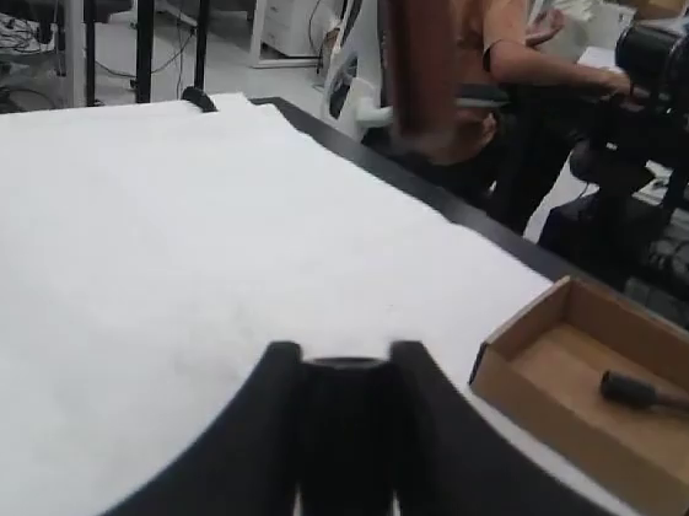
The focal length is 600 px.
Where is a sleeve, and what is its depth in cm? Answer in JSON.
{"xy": [504, 11], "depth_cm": 138.6}
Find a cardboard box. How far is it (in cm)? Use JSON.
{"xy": [538, 369], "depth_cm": 46.5}
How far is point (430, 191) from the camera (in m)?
0.728
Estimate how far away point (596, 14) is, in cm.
471.9
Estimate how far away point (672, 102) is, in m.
1.213
